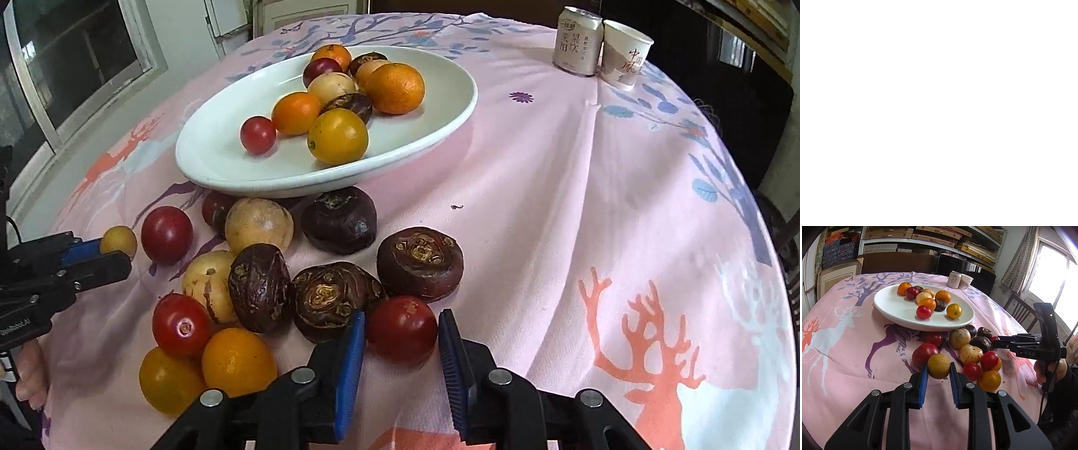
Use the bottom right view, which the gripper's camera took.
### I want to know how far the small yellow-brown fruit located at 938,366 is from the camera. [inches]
4.2 in

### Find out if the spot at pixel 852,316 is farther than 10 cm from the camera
yes

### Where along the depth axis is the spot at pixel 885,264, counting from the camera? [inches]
32.2 in

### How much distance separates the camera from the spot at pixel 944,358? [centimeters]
11.4 cm

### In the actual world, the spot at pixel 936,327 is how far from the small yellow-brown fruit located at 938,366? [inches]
2.9 in

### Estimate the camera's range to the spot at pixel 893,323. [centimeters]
20.7 cm

